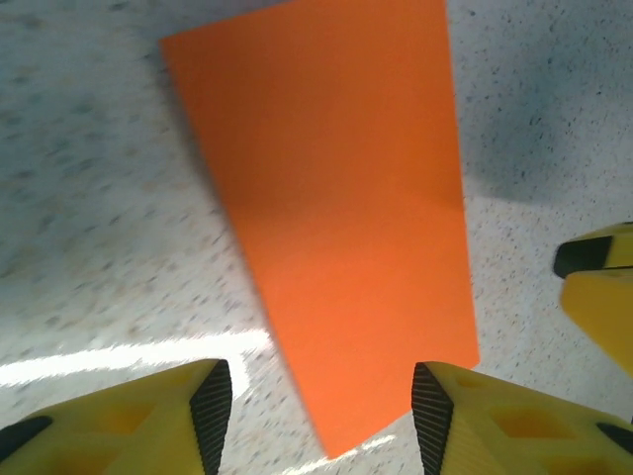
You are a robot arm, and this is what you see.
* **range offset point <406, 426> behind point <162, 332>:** 3.6 inches.
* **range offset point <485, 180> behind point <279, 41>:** 3.4 inches.
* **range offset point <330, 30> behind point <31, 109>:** 1.5 inches.
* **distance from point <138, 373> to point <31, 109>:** 3.4 inches.
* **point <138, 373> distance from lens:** 5.2 inches.
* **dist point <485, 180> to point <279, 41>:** 5.6 inches.
